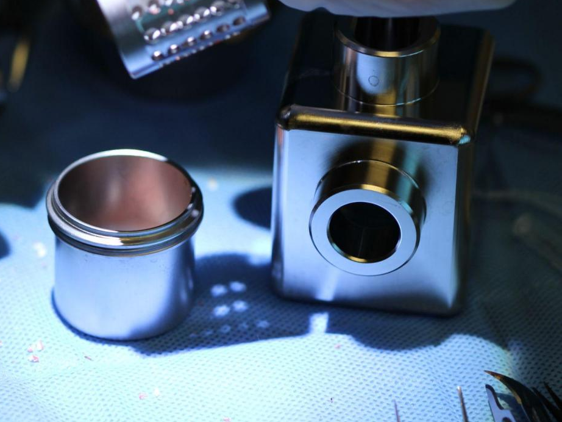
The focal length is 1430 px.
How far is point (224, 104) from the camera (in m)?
0.499
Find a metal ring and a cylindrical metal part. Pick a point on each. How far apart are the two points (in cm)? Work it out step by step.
Metal ring: pixel (375, 194), depth ≈ 37.7 cm
Cylindrical metal part: pixel (124, 244), depth ≈ 38.1 cm
Offset across the image ≈ 6.8 cm
Depth offset = 38.1 - 37.7 = 0.4 cm
Straight-line distance = sqrt(offset across the image^2 + depth offset^2) = sqrt(6.8^2 + 0.4^2) = 6.8 cm
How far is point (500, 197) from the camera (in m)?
0.446
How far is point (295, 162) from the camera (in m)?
0.392
